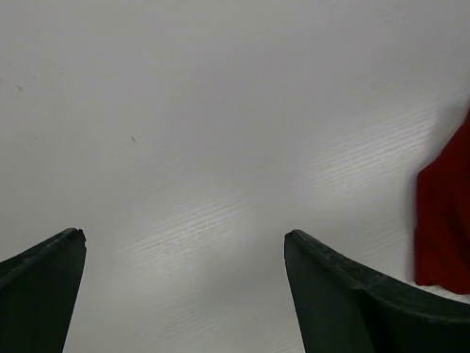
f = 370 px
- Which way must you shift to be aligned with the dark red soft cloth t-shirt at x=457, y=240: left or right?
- right
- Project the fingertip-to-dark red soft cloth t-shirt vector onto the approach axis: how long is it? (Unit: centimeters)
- about 8.3cm
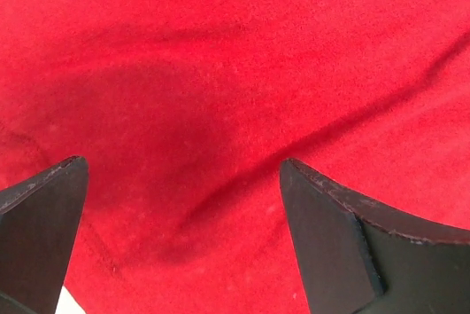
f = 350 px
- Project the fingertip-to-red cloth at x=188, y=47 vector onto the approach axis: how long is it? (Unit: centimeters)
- about 4.8cm
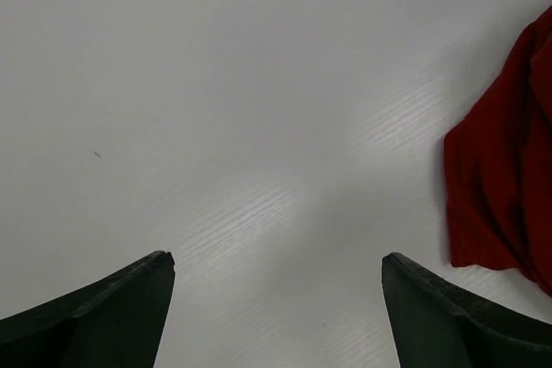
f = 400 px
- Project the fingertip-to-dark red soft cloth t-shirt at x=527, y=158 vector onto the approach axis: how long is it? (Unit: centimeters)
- about 11.5cm
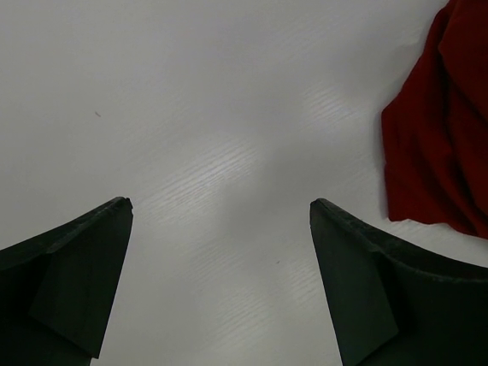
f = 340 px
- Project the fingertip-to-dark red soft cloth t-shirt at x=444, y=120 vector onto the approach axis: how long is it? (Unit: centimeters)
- about 12.0cm
